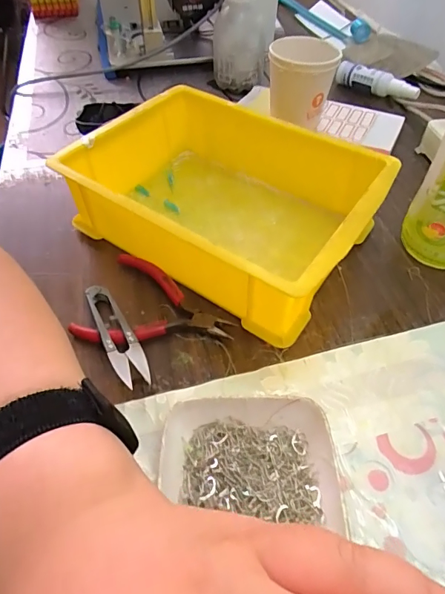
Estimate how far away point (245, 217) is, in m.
0.33
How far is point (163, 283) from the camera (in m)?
0.32
